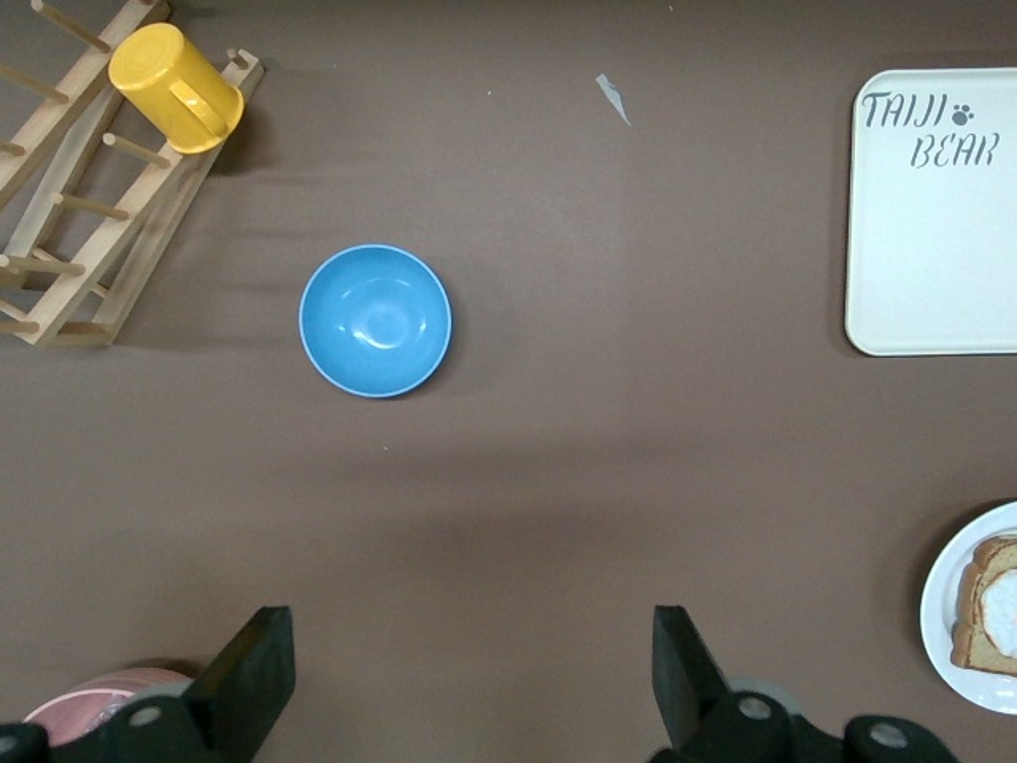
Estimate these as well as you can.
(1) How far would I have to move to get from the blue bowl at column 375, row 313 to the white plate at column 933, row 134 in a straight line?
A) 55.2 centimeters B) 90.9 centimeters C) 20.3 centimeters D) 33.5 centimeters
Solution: A
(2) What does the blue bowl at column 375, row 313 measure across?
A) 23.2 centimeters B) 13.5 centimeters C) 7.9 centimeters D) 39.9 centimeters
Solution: B
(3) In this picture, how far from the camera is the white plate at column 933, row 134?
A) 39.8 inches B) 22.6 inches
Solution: B
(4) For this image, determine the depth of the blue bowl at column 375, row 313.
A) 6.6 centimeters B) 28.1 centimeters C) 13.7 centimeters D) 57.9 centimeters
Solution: D
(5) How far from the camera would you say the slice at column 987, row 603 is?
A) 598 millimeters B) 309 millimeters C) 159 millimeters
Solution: A
